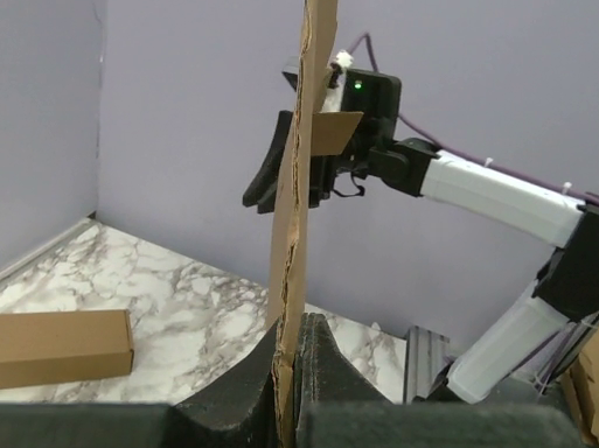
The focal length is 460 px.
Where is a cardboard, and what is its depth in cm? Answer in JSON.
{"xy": [30, 348], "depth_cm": 61.5}
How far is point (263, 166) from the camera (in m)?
0.530
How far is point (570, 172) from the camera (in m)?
0.777
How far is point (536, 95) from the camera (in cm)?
72.7
